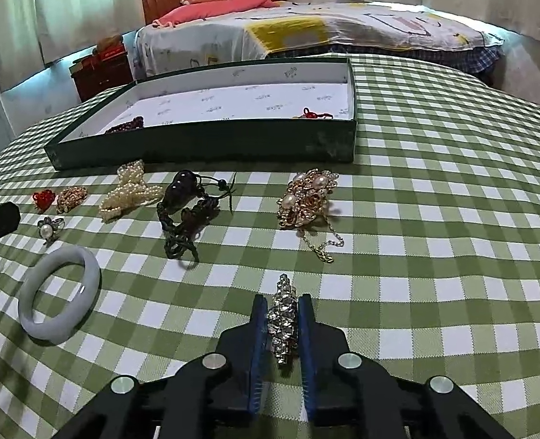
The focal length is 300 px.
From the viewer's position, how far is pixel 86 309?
0.136 meters

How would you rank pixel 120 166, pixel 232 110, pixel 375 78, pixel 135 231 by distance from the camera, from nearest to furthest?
pixel 135 231 → pixel 120 166 → pixel 232 110 → pixel 375 78

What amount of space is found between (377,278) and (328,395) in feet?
0.273

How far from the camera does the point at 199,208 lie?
0.180 meters

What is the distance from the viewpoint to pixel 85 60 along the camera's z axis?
1.665m

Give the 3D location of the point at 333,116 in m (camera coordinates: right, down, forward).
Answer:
(0.062, -0.101, 0.273)

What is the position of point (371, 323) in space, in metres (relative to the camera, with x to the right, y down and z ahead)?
(0.045, 0.046, 0.120)

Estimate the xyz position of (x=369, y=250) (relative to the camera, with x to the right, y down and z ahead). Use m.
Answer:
(0.053, 0.016, 0.151)

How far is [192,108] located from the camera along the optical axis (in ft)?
1.129

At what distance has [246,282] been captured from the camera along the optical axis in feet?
0.475

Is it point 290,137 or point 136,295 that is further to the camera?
point 290,137

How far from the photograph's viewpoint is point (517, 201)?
0.163 metres

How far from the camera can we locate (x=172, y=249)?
0.166 m

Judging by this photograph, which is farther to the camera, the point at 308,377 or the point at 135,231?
the point at 135,231

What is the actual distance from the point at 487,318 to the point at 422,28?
1236 mm

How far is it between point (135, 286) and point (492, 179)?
0.262 meters

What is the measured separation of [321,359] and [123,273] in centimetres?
12.9

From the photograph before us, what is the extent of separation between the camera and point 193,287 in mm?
146

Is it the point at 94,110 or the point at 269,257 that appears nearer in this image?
the point at 269,257

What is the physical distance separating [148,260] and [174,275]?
23mm

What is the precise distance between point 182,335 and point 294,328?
0.172 feet

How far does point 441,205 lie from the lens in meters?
0.170

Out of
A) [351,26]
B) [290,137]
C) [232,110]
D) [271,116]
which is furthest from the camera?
[351,26]
